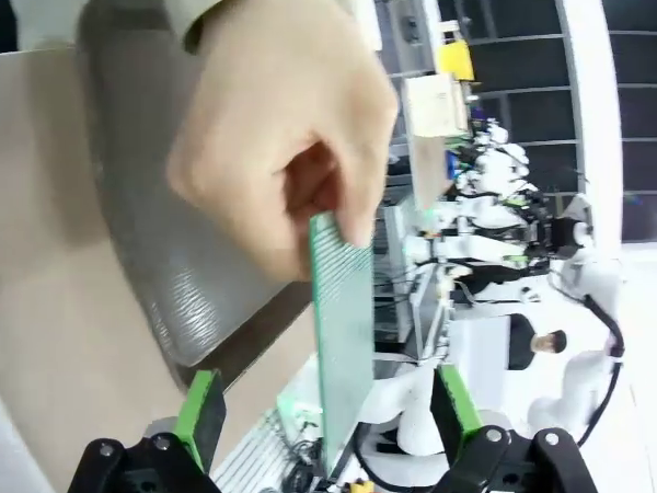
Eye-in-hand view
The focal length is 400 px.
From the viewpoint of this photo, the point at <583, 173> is 4.37 meters away.
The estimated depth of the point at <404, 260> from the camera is 1.89 meters.
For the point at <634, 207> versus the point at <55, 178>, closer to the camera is the point at <55, 178>.
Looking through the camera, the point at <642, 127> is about 3.75 meters away.
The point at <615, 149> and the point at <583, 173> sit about 0.58 meters from each other.
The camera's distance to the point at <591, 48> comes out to 3.73 meters.
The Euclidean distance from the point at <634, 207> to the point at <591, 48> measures 2.15 meters.
